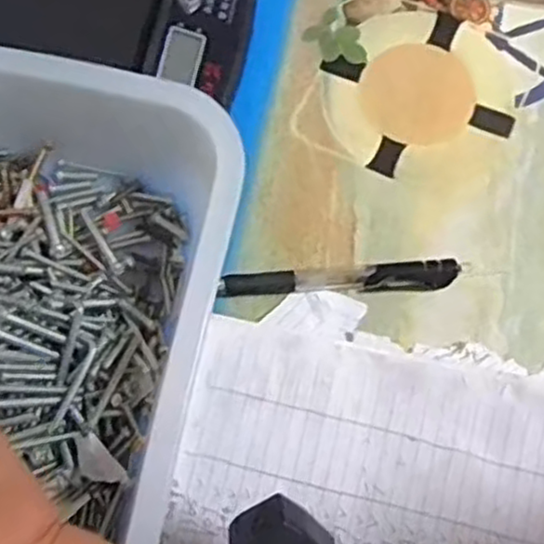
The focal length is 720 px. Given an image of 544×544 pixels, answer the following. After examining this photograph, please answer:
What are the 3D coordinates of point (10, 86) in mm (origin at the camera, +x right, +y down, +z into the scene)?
(-126, -89, 350)

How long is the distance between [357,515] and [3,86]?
27.1 cm

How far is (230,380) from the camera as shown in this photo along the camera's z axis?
0.363 meters

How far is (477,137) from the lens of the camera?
16.09 inches

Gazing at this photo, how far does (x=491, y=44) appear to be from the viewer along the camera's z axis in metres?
0.423

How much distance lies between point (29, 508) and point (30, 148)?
213 millimetres

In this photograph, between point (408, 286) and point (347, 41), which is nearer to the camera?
point (408, 286)

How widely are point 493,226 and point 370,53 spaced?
0.123 m

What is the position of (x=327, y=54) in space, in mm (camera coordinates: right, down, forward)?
(32, -126, 424)

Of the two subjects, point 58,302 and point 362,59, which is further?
point 362,59

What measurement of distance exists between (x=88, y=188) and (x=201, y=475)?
0.544 feet

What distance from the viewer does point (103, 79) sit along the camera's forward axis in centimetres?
34.1

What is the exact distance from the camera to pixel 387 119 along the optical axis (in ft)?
1.351

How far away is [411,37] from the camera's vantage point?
0.426 m

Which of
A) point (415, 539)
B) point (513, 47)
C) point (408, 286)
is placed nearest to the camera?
point (415, 539)

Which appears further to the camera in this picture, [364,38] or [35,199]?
[364,38]

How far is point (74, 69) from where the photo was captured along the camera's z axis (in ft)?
1.117

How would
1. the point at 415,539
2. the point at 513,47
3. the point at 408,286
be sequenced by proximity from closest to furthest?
1. the point at 415,539
2. the point at 408,286
3. the point at 513,47

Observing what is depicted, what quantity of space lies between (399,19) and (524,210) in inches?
5.26

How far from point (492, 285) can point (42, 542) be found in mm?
257

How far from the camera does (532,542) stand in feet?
1.109

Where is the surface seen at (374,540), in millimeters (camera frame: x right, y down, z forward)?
(49, 129, 345)

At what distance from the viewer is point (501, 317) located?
1.253ft
